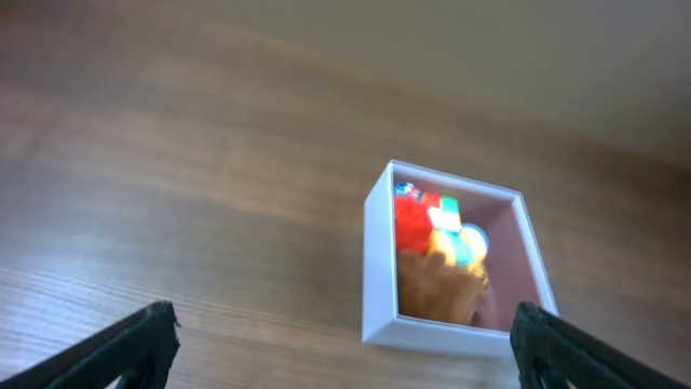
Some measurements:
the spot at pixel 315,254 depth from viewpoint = 16.9 inches.
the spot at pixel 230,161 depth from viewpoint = 18.4 inches.
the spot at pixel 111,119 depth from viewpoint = 17.7 inches.
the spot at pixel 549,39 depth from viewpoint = 24.4 inches.
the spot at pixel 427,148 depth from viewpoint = 23.7 inches.
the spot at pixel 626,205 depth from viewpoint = 27.1 inches.
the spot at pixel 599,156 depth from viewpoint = 30.0 inches.
